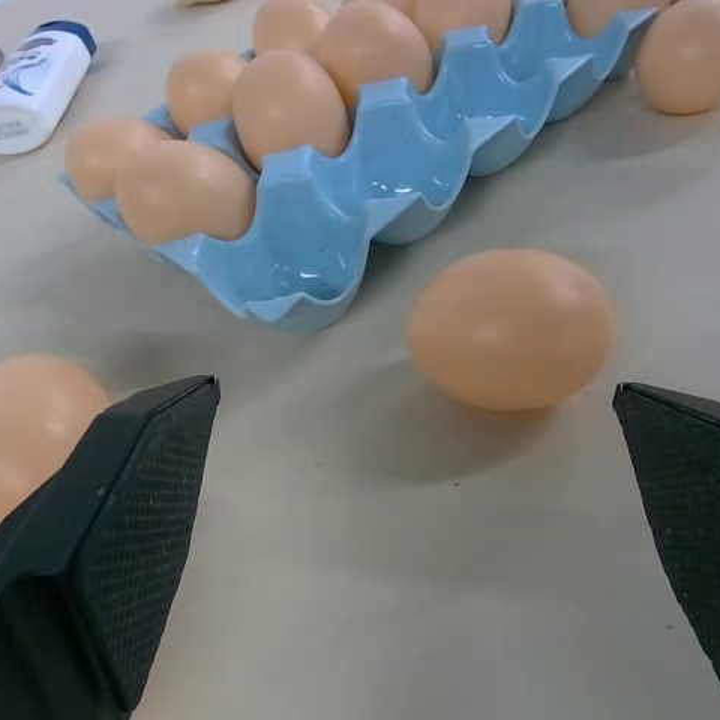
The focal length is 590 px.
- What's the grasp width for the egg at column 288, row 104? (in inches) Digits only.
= 1.5
